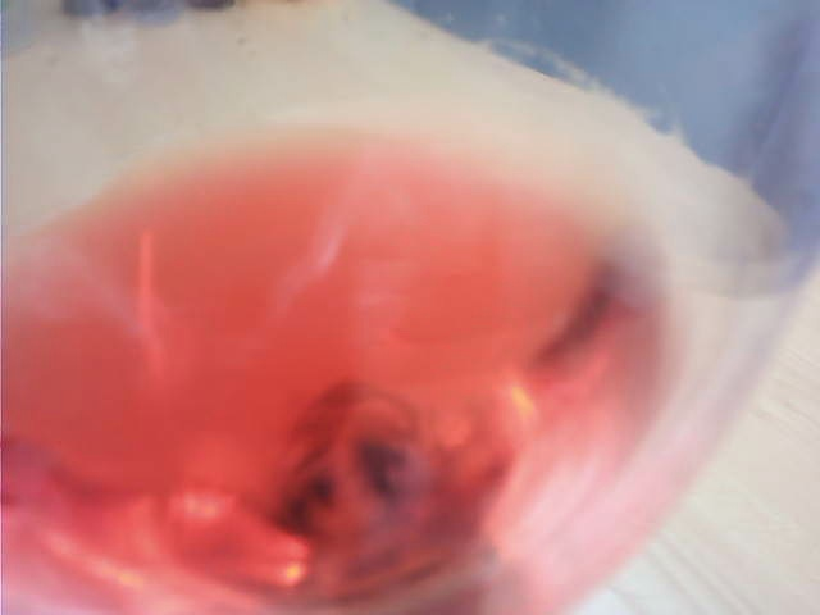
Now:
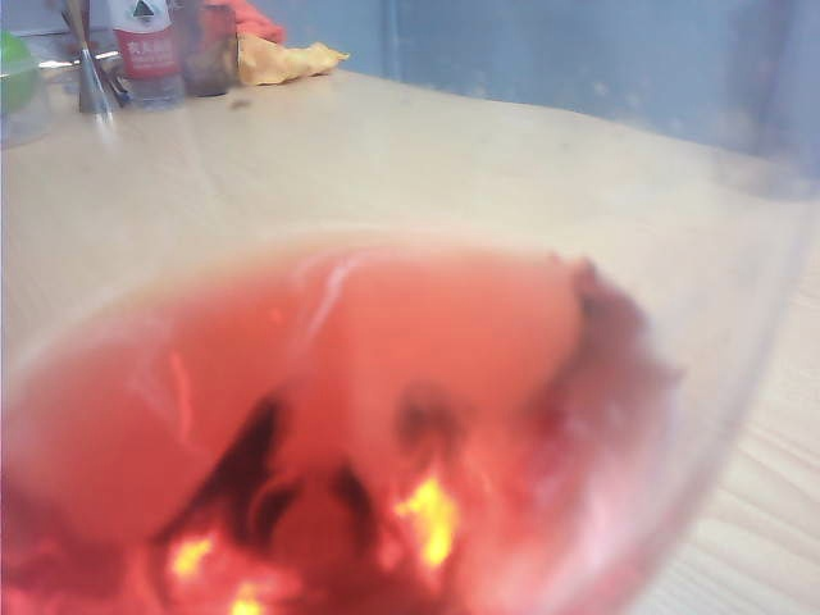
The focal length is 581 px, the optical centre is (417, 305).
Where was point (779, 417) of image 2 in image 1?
[724, 543]
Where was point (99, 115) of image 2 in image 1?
[87, 18]
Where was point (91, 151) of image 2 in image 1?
[78, 76]
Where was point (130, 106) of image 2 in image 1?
[124, 11]
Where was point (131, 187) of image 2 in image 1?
[121, 141]
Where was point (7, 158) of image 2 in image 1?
out of view
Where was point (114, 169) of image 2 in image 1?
[103, 109]
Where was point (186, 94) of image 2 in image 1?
[184, 0]
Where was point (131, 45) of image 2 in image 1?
out of view
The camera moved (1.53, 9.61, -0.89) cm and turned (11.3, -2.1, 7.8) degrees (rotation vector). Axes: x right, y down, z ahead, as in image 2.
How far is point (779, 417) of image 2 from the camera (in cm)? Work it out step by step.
Same point in image 1: (724, 543)
Lens distortion: small
Corrected for the turn = (724, 543) rotated by (-11.3, 2.1, -7.8) degrees = (827, 644)
Disparity in y = 644 - 417 = 227 px
Pixels from centre = 644 - 305 = 339 px
Depth = (focal length * move down - pixels from centre * move ahead) / disparity = (581 * 9.61 - 339 * (-0.89)) / 227 = (5583.41 - (-301.71)) / 227 = 5885.12 / 227 = 25.9 cm
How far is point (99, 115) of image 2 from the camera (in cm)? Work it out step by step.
Same point in image 1: (87, 18)
Lens distortion: small
Corrected for the turn = (87, 18) rotated by (-11.3, 2.1, -7.8) degrees = (109, 194)
Disparity in y = 194 - 115 = 79 px
Pixels from centre = 194 - 305 = -111 px
Depth = (focal length * move down - pixels from centre * move ahead) / disparity = (581 * 9.61 - (-111) * (-0.89)) / 79 = (5583.41 - 98.79) / 79 = 5484.62 / 79 = 69.4 cm
